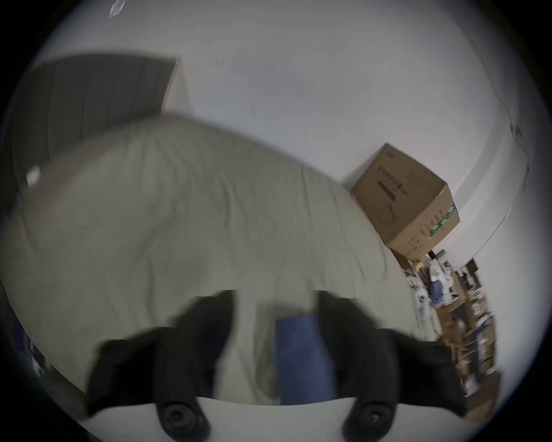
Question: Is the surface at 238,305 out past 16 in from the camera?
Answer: No

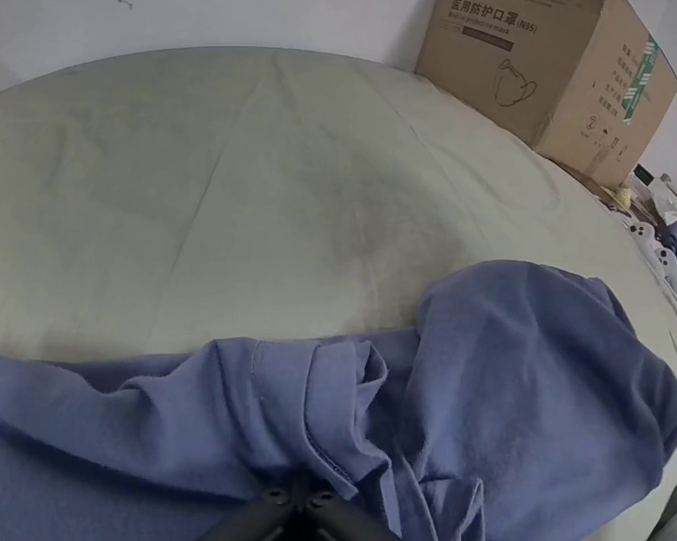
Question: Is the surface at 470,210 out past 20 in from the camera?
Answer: No

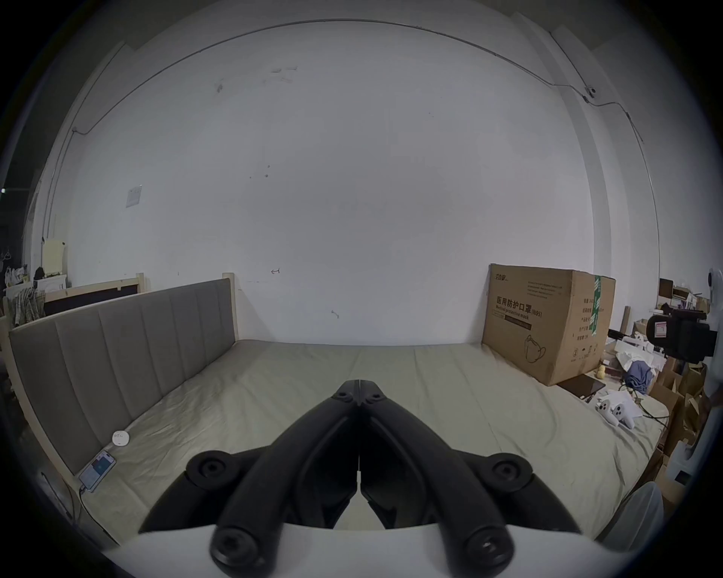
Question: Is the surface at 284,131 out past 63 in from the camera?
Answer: No

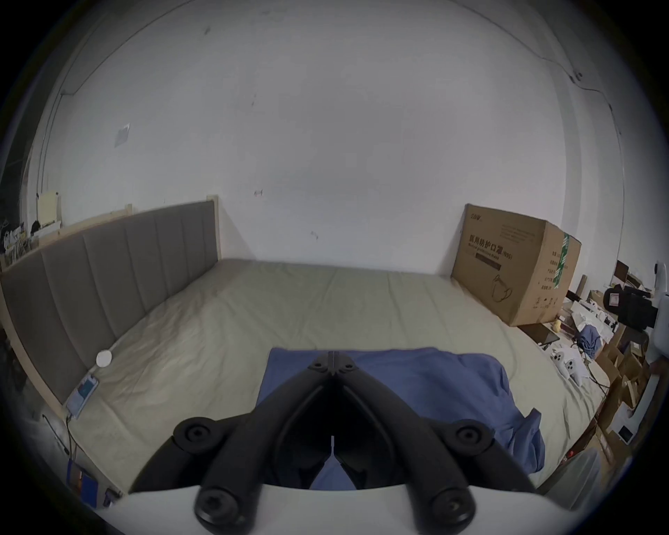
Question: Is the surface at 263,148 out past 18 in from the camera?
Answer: Yes

